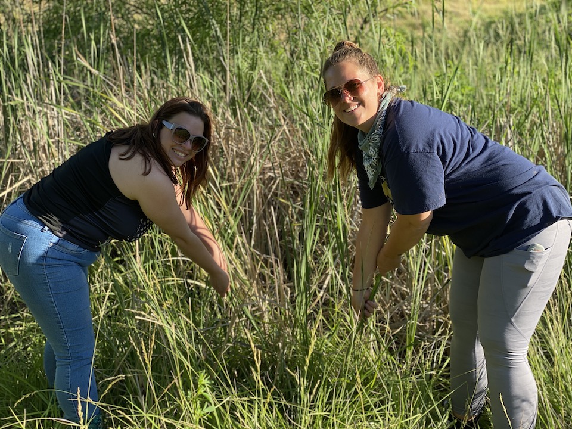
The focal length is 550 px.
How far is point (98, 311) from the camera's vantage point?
8.64 ft

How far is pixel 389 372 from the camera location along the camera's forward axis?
2172 millimetres

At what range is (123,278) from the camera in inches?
108

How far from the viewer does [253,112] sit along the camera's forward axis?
3549mm

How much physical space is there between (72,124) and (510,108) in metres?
2.78

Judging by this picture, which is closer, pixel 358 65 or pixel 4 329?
pixel 358 65

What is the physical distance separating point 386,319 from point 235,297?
26.7 inches

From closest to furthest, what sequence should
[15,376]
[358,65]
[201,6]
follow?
[358,65] < [15,376] < [201,6]

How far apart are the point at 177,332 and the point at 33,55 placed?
6.25 feet

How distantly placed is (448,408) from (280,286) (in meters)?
0.84

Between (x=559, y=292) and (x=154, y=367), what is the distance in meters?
1.72

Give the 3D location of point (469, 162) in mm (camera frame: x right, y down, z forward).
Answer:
(578, -165, 1743)

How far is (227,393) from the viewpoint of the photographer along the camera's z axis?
7.25ft

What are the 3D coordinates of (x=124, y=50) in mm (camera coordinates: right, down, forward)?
(-1469, -1485, 5016)

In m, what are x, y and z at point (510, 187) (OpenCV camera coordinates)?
(0.70, -0.08, 1.72)

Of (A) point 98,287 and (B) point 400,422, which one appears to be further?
(A) point 98,287

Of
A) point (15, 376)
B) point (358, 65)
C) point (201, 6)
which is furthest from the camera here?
point (201, 6)

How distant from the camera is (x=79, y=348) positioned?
204 cm

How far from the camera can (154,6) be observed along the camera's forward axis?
4688mm

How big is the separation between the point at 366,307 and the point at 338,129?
2.17 ft

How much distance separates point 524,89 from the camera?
358cm

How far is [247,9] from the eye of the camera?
13.8 ft

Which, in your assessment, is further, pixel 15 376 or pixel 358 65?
pixel 15 376
